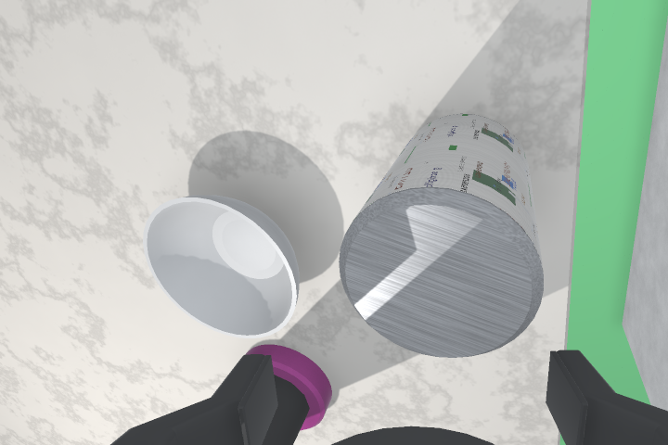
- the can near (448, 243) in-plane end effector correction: 1.2 cm right and 4.9 cm up
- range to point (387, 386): 33.9 cm
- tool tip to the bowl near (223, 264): 21.9 cm
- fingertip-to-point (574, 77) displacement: 8.2 cm right, 10.5 cm up and 9.3 cm forward
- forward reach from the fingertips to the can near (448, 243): 0.5 cm
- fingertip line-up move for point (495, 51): 4.3 cm right and 11.8 cm up
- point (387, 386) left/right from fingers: 1.5 cm left
